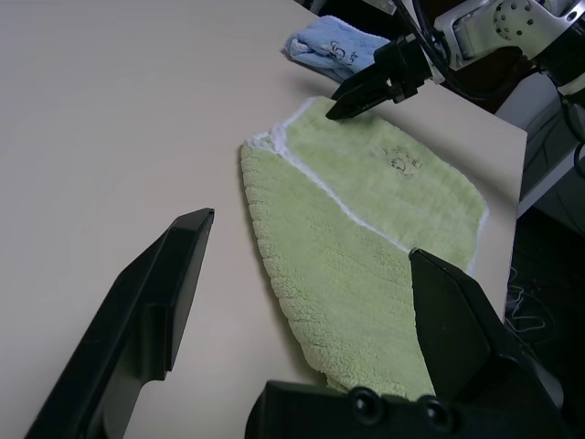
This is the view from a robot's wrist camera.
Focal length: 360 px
Tell me if the surface at column 366, row 54 is farther away than the surface at column 121, row 262. Answer yes or no.
Answer: yes
Range to the surface at column 401, row 74?
Answer: Around 0.409 meters.
How far back from the lens is the surface at column 496, row 63?
Answer: It's about 0.813 meters away.
distance the surface at column 443, row 33 and the surface at column 496, row 63
Answer: Roughly 0.536 meters.
Camera distance of the surface at column 497, row 34?
Answer: Depth: 0.374 meters.
What's the camera's distance to the surface at column 443, row 33?
Answer: About 0.393 meters.
Less than 0.2 meters between the lens and the surface at column 515, row 19? Answer yes or no.
Answer: no
